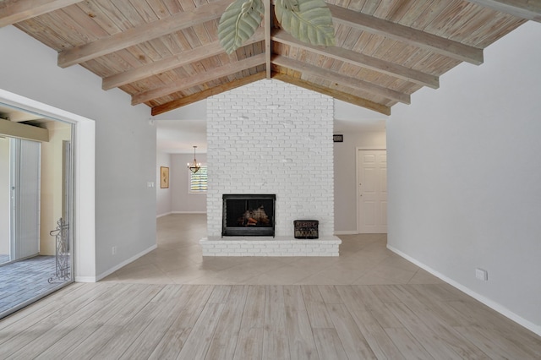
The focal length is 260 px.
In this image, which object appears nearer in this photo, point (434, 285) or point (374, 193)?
point (434, 285)

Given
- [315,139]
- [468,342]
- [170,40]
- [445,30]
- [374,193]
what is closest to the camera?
[468,342]

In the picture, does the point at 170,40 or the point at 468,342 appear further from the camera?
the point at 170,40

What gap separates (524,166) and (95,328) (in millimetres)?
3975

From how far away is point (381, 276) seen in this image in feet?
11.7

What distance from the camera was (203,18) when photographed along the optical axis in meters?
2.67

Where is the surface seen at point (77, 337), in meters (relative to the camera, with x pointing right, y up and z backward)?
(-1.58, -1.29, -2.16)

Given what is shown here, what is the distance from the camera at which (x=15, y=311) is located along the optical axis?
2572 millimetres

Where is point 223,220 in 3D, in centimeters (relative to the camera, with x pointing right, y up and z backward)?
(-85, -73, -479)

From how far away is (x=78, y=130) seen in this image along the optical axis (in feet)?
11.2

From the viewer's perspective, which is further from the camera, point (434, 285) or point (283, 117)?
point (283, 117)

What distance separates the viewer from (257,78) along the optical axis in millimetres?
4781

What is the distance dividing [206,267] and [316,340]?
2.27 meters

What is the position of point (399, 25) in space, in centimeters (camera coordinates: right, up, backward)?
(129, 154, -265)

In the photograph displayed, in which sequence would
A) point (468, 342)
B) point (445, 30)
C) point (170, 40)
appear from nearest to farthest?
point (468, 342)
point (445, 30)
point (170, 40)

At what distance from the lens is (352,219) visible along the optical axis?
6258 mm

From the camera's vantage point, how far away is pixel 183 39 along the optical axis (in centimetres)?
314

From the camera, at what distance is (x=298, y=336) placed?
2.16 meters

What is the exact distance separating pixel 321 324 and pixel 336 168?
432cm

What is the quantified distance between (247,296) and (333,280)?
1161mm

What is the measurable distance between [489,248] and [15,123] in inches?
196

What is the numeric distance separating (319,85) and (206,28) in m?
2.39

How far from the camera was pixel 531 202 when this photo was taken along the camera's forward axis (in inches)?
88.4
